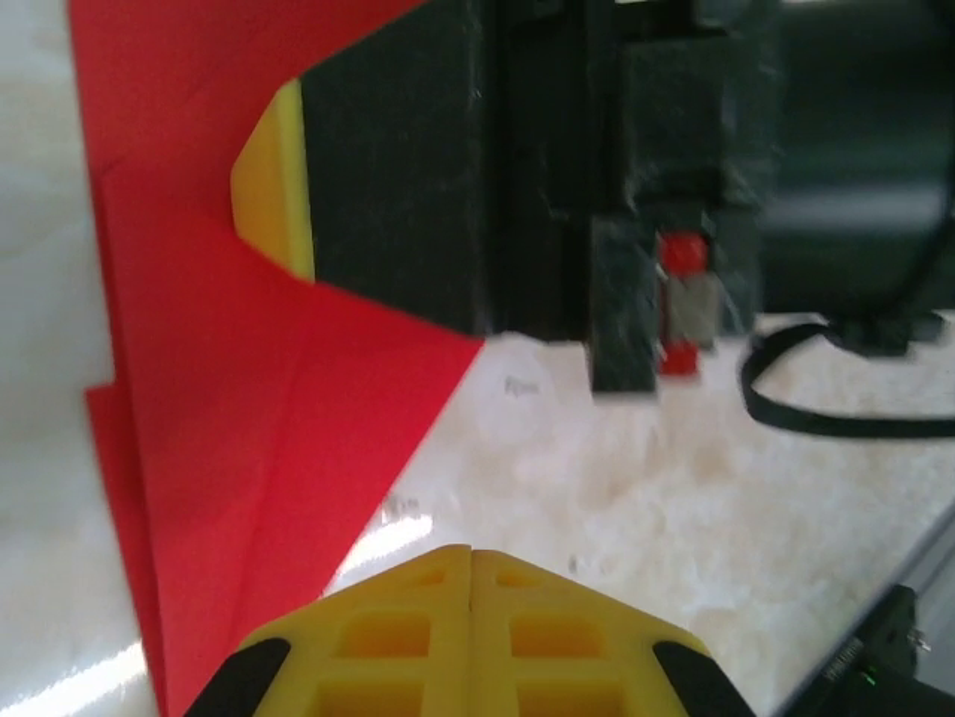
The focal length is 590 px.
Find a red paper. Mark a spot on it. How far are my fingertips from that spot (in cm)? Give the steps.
Where the fingertips would meet: pixel (472, 578), depth ≈ 9.4 cm
Red paper: pixel (284, 396), depth ≈ 14.3 cm
Forward = object depth - fingertip depth = 14.3 - 9.4 = 4.9 cm
Right of the fingertips ≈ -4.6 cm
Down from the fingertips ≈ -2.6 cm
Straight-line distance = √(forward² + right² + down²) = √(4.9² + (-4.6)² + (-2.6)²) = 7.2 cm
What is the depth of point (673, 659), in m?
0.06
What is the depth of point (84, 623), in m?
0.12
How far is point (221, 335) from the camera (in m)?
0.13
